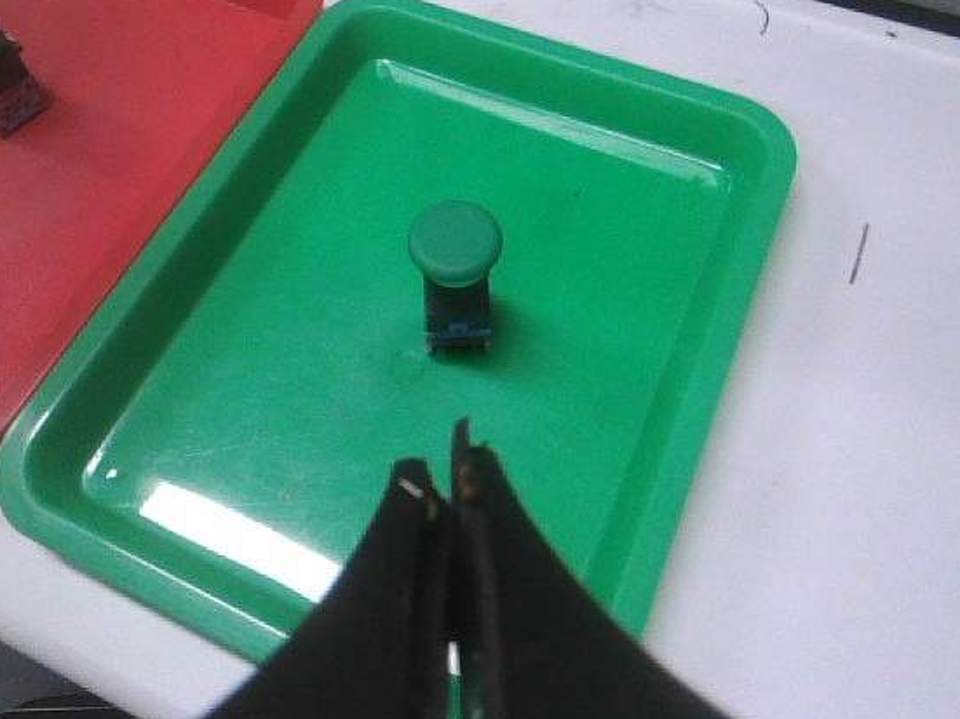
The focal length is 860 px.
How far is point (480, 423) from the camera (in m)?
0.377
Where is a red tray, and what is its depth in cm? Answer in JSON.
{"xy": [152, 25], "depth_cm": 50.9}
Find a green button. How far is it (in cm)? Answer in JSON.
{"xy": [455, 237], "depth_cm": 33.7}
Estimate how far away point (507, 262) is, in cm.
42.0
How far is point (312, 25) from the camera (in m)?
0.466
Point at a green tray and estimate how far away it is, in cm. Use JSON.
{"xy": [202, 455], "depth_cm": 37.3}
